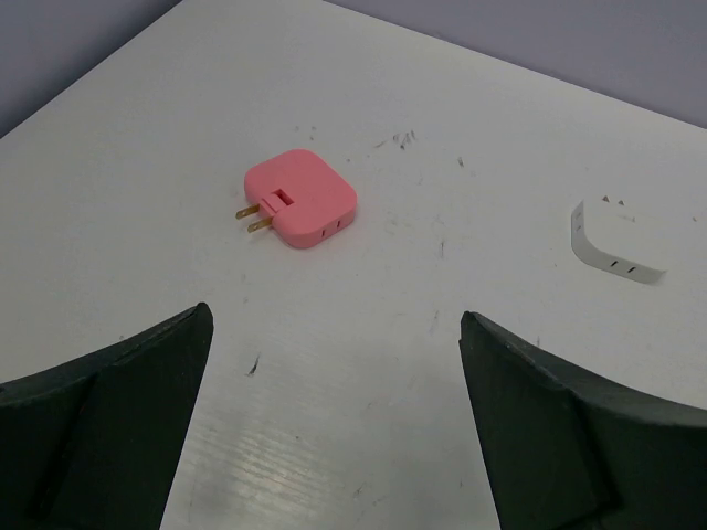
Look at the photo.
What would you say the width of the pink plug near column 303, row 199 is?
Around 7 cm.

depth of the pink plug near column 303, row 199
Around 27 cm.

